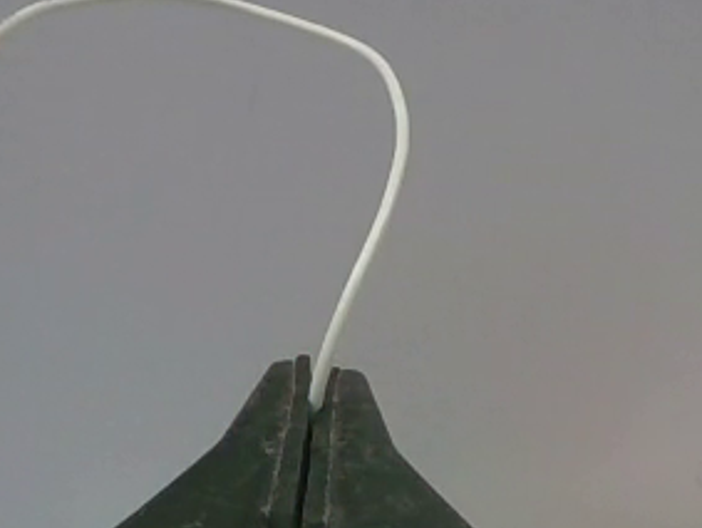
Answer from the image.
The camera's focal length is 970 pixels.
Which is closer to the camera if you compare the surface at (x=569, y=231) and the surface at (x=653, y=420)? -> the surface at (x=569, y=231)
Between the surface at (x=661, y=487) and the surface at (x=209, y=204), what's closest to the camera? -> the surface at (x=209, y=204)
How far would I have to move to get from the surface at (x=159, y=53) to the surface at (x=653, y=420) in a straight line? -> 32.9 cm
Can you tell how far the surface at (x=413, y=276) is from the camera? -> 49.1 cm
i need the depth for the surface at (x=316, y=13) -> 41.0 cm
